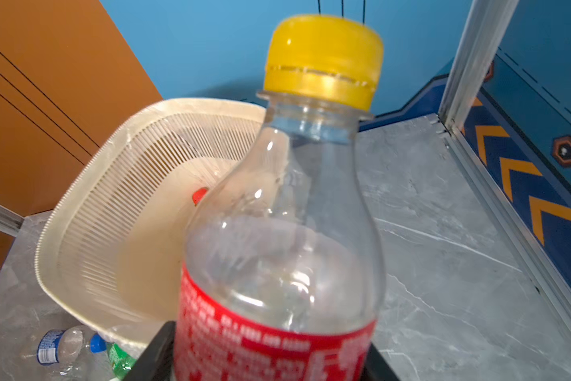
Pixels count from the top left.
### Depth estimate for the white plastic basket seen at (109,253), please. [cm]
About 35.9 centimetres

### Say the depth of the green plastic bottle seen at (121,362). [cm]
About 43.5 centimetres

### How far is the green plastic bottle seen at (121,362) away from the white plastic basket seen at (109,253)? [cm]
About 20.1 centimetres

